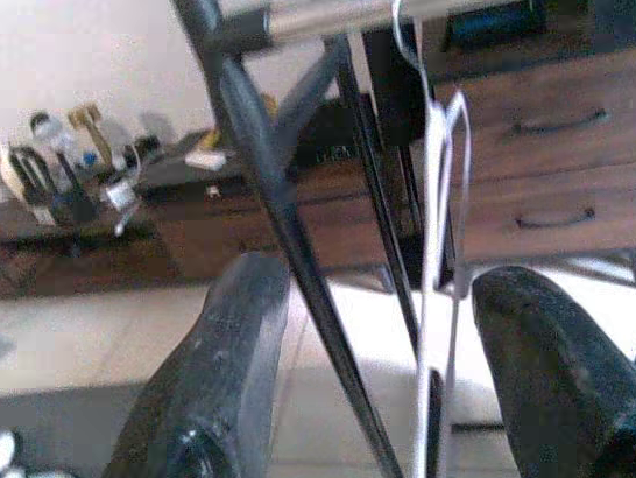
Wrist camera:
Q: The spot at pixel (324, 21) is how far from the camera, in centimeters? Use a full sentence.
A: In camera coordinates, the spot at pixel (324, 21) has a depth of 23.5 cm.
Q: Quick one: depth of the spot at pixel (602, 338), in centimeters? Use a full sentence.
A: The distance from the camera to the spot at pixel (602, 338) is 7.1 cm.
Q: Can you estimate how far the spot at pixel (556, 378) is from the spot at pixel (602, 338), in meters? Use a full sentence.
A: A straight line from the spot at pixel (602, 338) to the spot at pixel (556, 378) would be 0.012 m long.
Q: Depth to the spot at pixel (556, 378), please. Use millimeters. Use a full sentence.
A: The range from the camera to the spot at pixel (556, 378) is 66 mm.
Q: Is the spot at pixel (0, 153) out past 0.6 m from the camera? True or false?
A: true
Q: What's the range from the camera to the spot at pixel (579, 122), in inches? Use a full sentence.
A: The spot at pixel (579, 122) sits 28.3 in from the camera.
